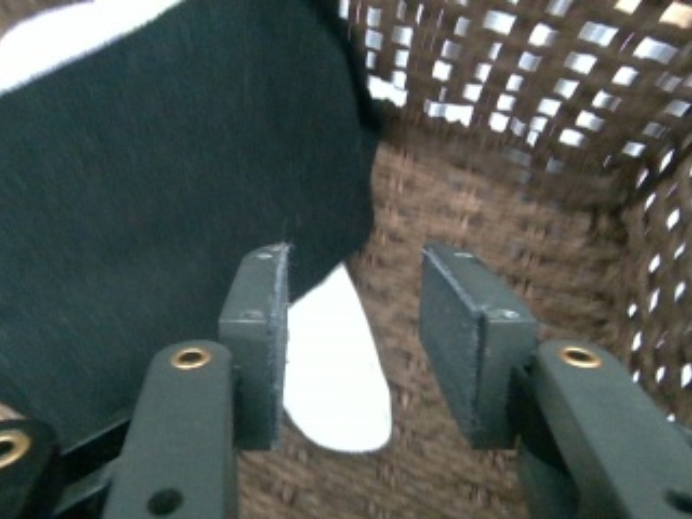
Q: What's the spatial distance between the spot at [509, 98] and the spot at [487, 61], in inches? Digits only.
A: 0.7
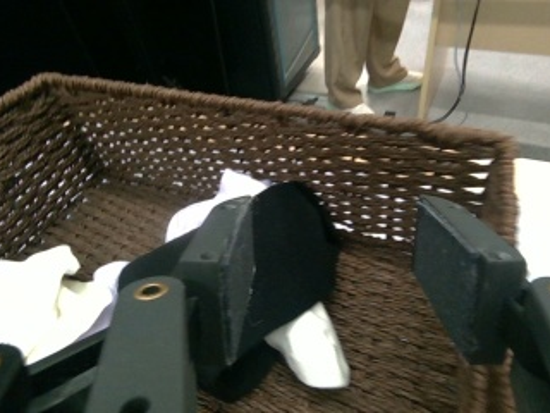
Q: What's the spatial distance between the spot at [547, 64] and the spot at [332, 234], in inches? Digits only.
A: 81.7
